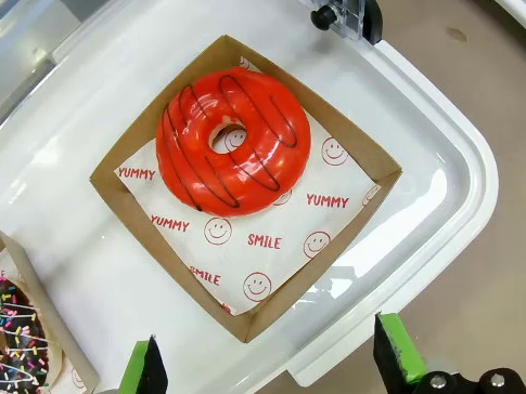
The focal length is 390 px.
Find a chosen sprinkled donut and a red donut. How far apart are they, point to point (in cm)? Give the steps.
Chosen sprinkled donut: at (13, 358), depth ≈ 23.3 cm
Red donut: at (240, 182), depth ≈ 21.6 cm
Offset in the image plane ≈ 20.7 cm
Depth offset = 23.3 − 21.6 = 1.7 cm
Straight-line distance = √(offset in the image plane² + depth offset²) = √(20.7² + 1.7²) = 20.8 cm
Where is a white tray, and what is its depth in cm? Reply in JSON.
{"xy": [23, 185], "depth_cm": 27.1}
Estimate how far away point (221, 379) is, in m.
0.225
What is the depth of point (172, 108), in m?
0.228
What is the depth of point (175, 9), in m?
0.269
